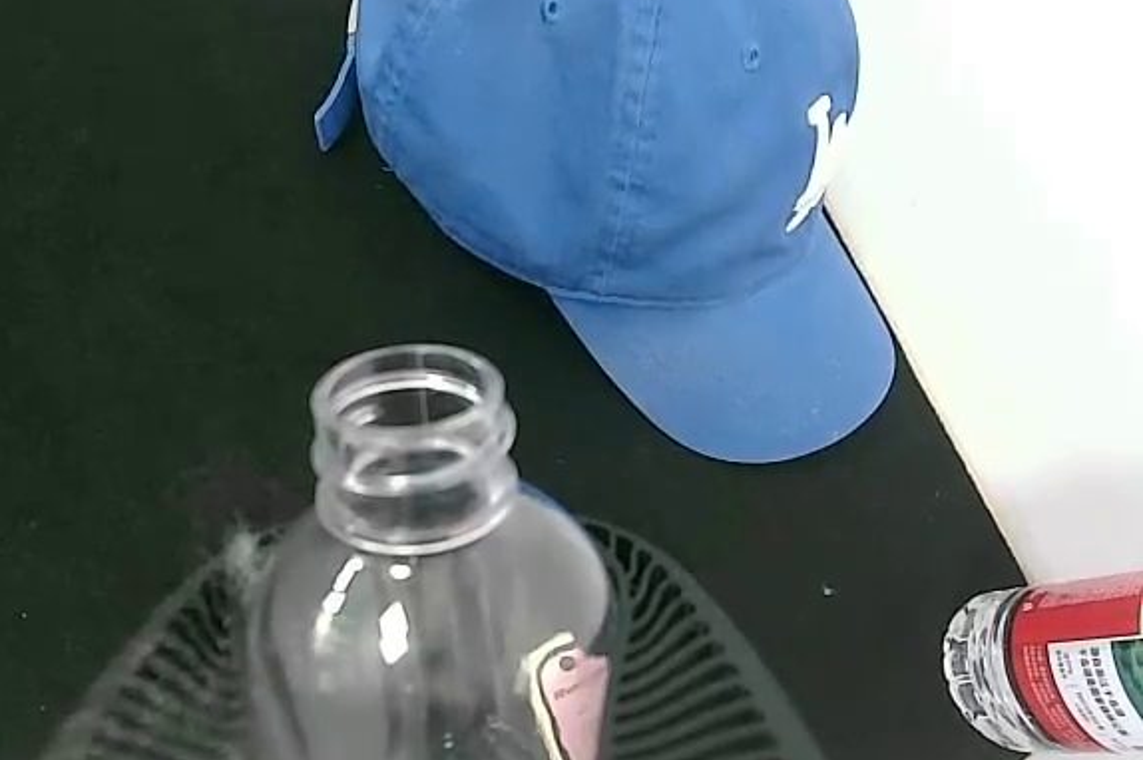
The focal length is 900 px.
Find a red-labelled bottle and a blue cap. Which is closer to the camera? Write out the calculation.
Red-labelled bottle: at (1042, 661), depth ≈ 31.0 cm
Blue cap: at (646, 156), depth ≈ 27.8 cm
Comparison: 27.8 < 31.0
Closer: blue cap
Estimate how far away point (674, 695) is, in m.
0.096
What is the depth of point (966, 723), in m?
0.349
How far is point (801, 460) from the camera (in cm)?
35.4
